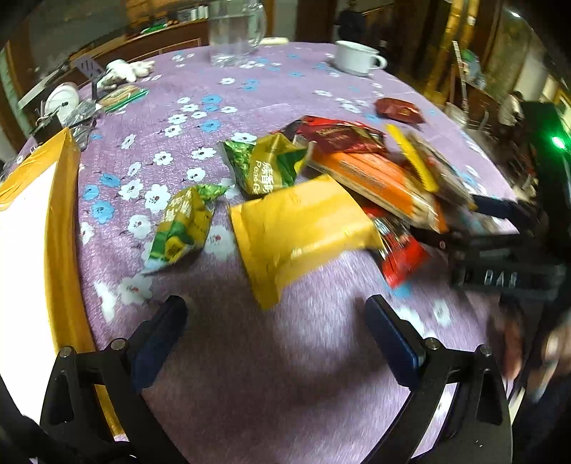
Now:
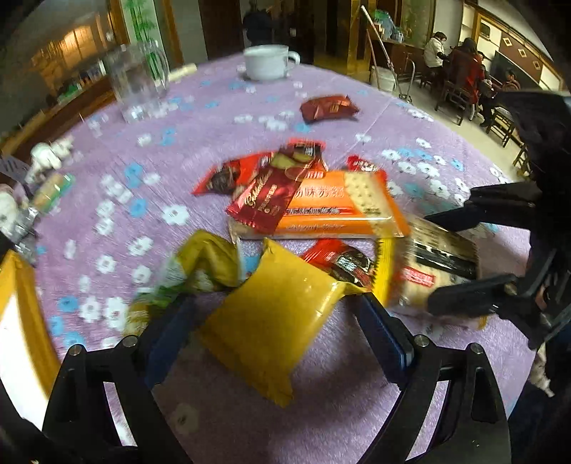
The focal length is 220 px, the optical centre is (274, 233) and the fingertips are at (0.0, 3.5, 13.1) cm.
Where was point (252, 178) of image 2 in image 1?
[326, 124]
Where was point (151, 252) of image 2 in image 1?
[212, 159]
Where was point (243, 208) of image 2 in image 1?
[313, 133]
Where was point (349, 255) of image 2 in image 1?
[386, 219]
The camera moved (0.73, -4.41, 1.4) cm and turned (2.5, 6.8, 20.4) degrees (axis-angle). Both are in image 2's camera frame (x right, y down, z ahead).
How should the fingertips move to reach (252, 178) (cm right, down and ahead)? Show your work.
In image 1: (326, 124)
Lens distortion: too large to triangulate
Estimated depth ≈ 14.9 cm
Right of the camera ≈ -1.5 cm
Down from the camera ≈ -3.9 cm
From the fingertips = (right, down, depth) − fingertips = (-1.5, -3.9, 14.9) − (0.0, 3.5, 13.1) = (-1.5, -7.4, 1.8) cm
Between the fingers? no
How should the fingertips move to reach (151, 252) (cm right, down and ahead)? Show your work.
In image 1: (212, 159)
Lens distortion: too large to triangulate
Estimated depth ≈ 15.5 cm
Right of the camera ≈ -9.8 cm
Down from the camera ≈ 1.4 cm
From the fingertips = (right, down, depth) − fingertips = (-9.8, 1.4, 15.5) − (0.0, 3.5, 13.1) = (-9.8, -2.1, 2.4) cm
Between the fingers? no
